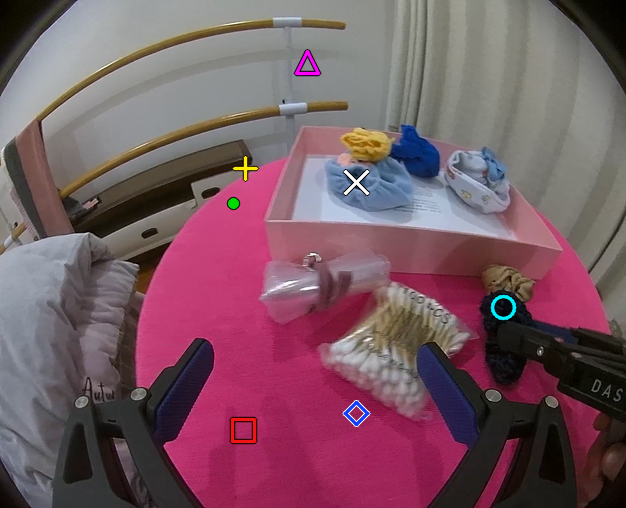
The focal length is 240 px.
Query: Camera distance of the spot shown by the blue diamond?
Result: 0.150 meters.
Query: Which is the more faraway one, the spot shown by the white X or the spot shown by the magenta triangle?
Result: The spot shown by the magenta triangle.
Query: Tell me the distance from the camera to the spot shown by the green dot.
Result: 0.300 meters.
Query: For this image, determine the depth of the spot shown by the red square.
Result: 0.140 meters.
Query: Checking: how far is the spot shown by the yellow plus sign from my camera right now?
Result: 1.144 meters.
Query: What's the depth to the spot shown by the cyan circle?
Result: 0.146 meters.
